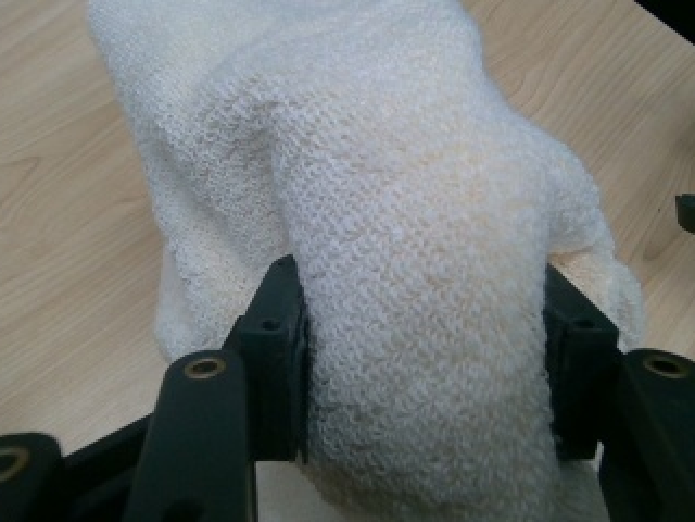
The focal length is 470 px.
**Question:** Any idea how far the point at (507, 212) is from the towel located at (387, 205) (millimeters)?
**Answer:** 20

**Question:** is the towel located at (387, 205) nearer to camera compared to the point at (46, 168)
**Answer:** yes

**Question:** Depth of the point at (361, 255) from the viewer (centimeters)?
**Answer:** 8.1

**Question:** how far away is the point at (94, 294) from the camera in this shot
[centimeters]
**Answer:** 23.0

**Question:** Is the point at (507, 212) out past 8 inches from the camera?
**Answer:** no

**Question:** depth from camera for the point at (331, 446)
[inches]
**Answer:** 3.2

